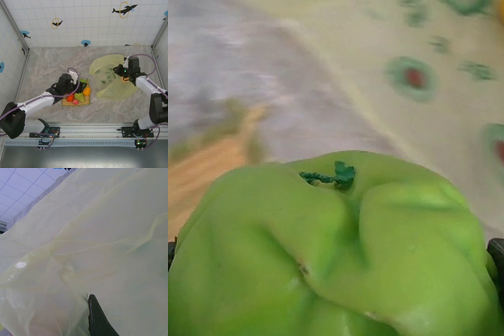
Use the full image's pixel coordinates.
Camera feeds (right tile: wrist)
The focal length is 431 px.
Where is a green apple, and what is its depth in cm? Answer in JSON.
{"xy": [332, 274], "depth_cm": 7.1}
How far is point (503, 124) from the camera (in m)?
0.32
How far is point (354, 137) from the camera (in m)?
0.27
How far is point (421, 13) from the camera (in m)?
0.35
